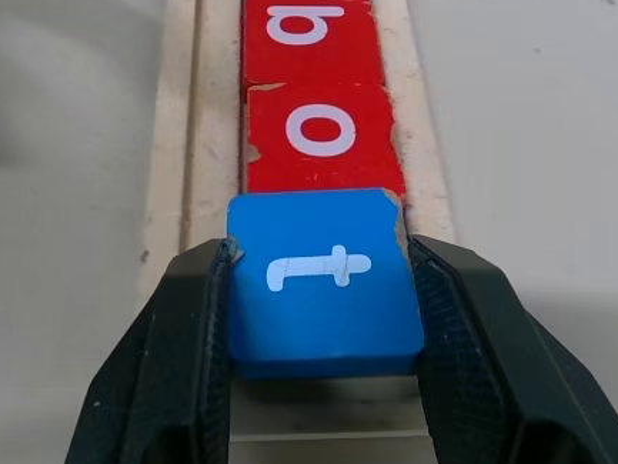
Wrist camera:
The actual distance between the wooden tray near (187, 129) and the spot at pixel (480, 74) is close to 2.8 inches.
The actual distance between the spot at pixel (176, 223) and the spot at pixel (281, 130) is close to 1.1 inches.
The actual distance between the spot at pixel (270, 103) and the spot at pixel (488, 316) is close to 2.4 inches.
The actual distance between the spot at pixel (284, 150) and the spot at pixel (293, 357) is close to 1.6 inches.
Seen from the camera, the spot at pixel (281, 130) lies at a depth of 4.3 inches.
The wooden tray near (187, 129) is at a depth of 4.7 inches.
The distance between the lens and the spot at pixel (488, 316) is 2.8 inches.
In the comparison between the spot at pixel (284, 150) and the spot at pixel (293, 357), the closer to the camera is the spot at pixel (293, 357).
